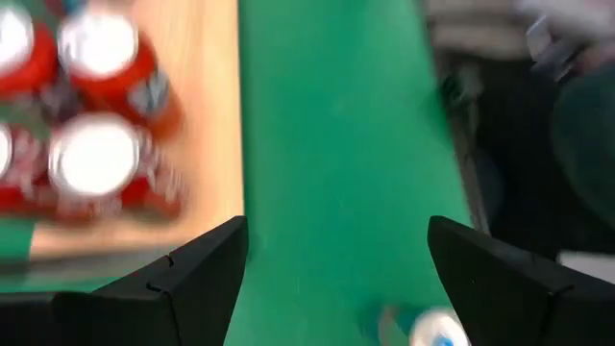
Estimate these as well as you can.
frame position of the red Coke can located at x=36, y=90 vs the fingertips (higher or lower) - higher
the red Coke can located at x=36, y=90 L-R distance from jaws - left 20.8 cm
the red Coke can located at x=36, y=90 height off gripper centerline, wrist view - up 3.7 cm
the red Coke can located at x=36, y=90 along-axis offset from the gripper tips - 13.2 cm
